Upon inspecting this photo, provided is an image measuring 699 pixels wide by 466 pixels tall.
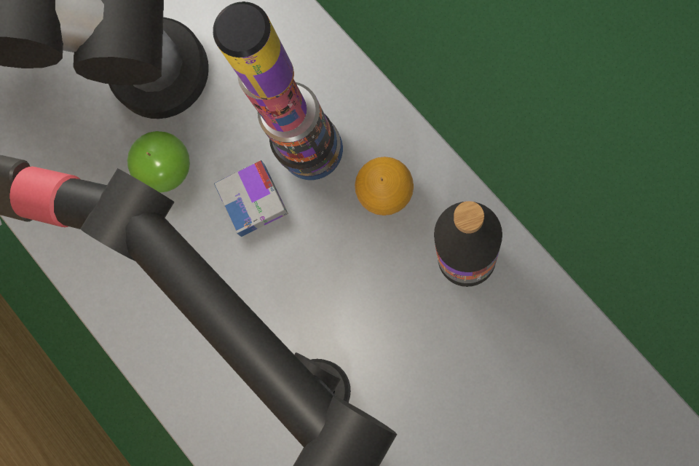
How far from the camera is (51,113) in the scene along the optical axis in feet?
4.44

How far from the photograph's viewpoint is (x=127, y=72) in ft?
3.85

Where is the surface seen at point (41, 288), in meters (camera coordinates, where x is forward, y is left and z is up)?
(2.234, 0.716, -0.130)

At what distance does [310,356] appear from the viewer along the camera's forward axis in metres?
1.26

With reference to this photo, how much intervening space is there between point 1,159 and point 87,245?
37.8 cm

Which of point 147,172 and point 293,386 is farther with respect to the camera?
point 147,172

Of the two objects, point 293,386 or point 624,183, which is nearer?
point 293,386

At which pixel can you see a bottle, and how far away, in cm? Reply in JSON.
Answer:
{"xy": [467, 242], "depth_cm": 102.1}

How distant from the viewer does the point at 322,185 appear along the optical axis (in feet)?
4.24

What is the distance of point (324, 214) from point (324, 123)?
161 millimetres

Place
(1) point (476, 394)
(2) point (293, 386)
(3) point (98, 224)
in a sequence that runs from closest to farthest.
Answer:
(2) point (293, 386), (3) point (98, 224), (1) point (476, 394)

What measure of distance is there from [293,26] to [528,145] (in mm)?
958

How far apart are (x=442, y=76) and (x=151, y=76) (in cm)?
112.8

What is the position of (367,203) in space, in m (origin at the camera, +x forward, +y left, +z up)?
(1.227, -0.023, 0.038)

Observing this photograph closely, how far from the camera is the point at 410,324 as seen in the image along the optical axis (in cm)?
124.8

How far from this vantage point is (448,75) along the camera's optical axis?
2207mm

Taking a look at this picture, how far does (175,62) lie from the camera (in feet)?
4.20

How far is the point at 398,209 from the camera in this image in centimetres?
123.3
